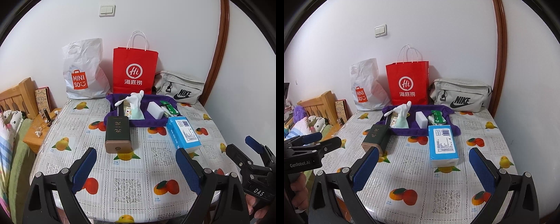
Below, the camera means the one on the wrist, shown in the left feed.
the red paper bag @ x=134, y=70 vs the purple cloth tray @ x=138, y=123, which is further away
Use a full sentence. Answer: Measured from the camera, the farther of the red paper bag @ x=134, y=70 and the purple cloth tray @ x=138, y=123 is the red paper bag.
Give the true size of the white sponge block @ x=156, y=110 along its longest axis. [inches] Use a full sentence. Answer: The object referred to as the white sponge block @ x=156, y=110 is roughly 3.5 inches long.
